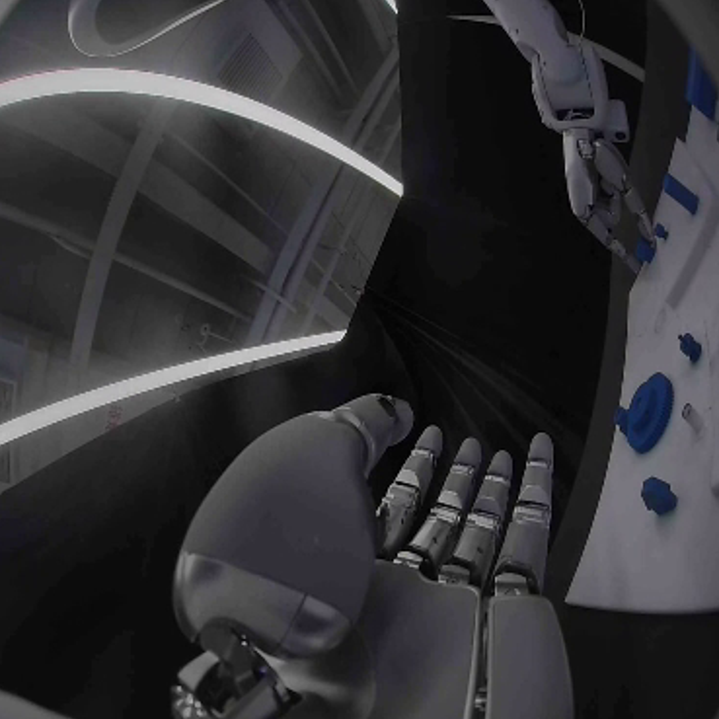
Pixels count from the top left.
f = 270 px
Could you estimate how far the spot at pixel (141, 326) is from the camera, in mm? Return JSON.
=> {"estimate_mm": 1594}
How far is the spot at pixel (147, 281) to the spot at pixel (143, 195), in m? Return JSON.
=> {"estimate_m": 0.492}
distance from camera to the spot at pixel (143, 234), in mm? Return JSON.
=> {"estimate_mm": 1392}
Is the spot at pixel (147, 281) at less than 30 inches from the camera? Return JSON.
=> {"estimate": false}
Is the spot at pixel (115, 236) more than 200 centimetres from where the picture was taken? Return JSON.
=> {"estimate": false}
